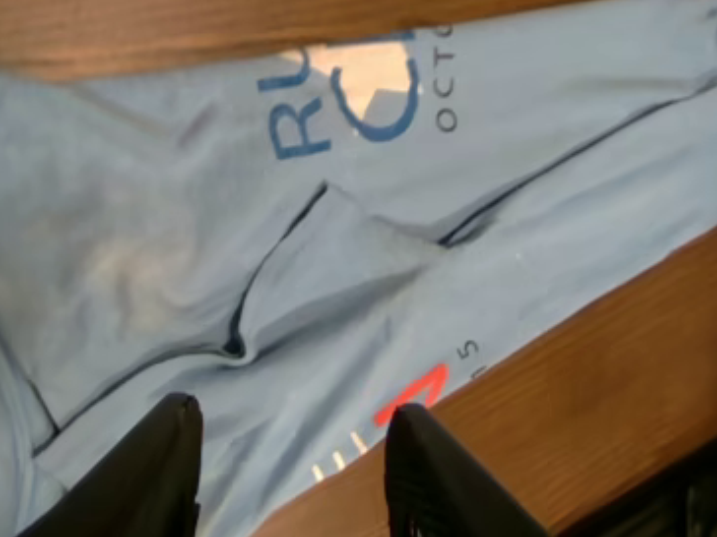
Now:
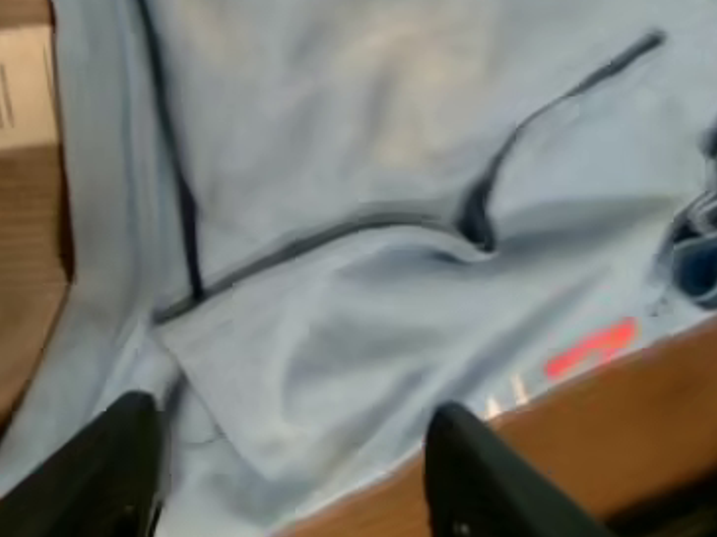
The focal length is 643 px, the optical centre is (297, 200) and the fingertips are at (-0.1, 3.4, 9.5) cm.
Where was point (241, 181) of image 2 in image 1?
[52, 361]
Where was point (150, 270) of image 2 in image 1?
[21, 426]
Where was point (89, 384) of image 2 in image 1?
[10, 506]
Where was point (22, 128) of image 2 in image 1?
out of view
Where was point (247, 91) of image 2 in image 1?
[39, 313]
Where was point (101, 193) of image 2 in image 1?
out of view
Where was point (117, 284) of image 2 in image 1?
[5, 439]
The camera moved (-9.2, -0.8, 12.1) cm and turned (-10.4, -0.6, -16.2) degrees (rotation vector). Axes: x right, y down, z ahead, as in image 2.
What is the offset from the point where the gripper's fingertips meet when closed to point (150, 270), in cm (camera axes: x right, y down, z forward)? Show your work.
In image 1: (21, 426)
Lens distortion: small
Without the rotation = (21, 426) rotated by (10.4, 0.6, 16.2) degrees = (4, 222)
Parallax in x = 4 − 150 = -146 px
Pixels from centre = 4 − 297 = -293 px
Depth = (focal length × move right − pixels from centre × move ahead) / parallax = (643 × (-9.2) − (-293) × 12.1) / (-146) = (-5915.6 − (-3545.3)) / (-146) = -2370.3 / (-146) = 16.2 cm
Right of the camera = (x − centre x) × depth / focal length = (150 − 297) × 16.2 / 643 = -3.7 cm
Down from the camera = (y − centre y) × depth / focal length = (270 − 200) × 16.2 / 643 = 1.8 cm
From the fingertips = (right, down, depth) − fingertips = (-3.7, 1.8, 16.2) − (-0.1, 3.4, 9.5) = (-3.6, -1.6, 6.7) cm
Would the fingertips close on that exact spot? no
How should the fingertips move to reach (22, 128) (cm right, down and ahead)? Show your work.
In image 1: out of view, so can't triangulate
Estimated depth ≈ 13.8 cm
Right of the camera = (x − centre x) × depth / focal length = (22 − 297) × 13.8 / 643 = -5.9 cm
Down from the camera = (y − centre y) × depth / focal length = (128 − 200) × 13.8 / 643 = -1.5 cm
From the fingertips = (right, down, depth) − fingertips = (-5.9, -1.5, 13.8) − (-0.1, 3.4, 9.5) = (-5.8, -4.9, 4.3) cm
Would the fingertips close on that exact spot? no
